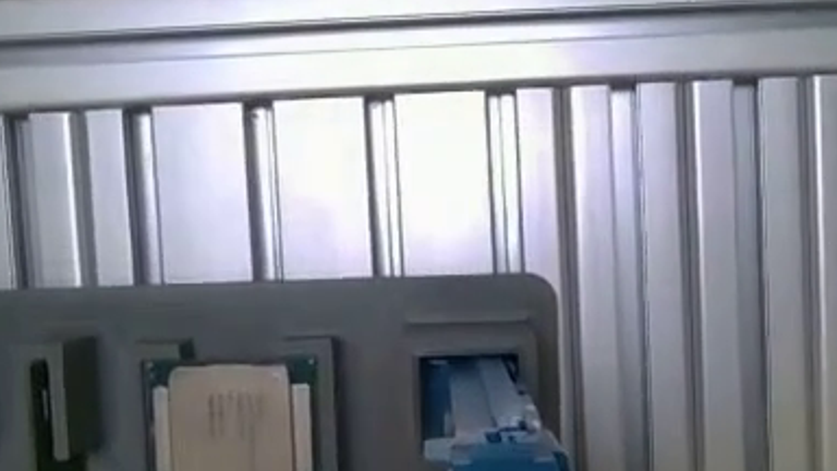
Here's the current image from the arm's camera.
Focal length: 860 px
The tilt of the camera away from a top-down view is 3 degrees.
